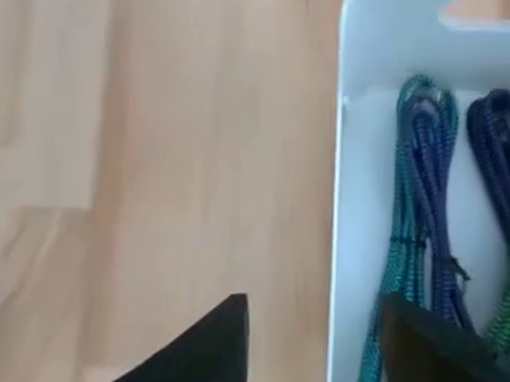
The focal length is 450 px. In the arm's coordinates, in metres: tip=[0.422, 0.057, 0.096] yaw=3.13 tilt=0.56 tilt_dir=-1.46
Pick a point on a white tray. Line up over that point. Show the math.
White tray: at (392, 39)
Where the gripper would land: (315, 316)
Gap right in the image: about 0.034 m
Gap up in the image: about 0.114 m
Image right, in the arm's axes = (cos(yaw), sin(yaw)) = (cos(3.13), sin(3.13)) = (-1.000, 0.012)
Image up, in the arm's axes = (-sin(yaw), cos(yaw)) = (-0.012, -1.000)
Move = gap right * image right + gap up * image up = 0.034 * (-1.000, 0.012) + 0.114 * (-0.012, -1.000) = (-0.035, -0.114) m
Goal = tip + move = (0.422, 0.057) + (-0.035, -0.114) = (0.387, -0.057) m
Distance to move = sqrt((-0.035)^2 + (-0.114)^2) = 0.119 m
Lined up before moving (within 0.02 m)? 0.119 >= 0.02, so no
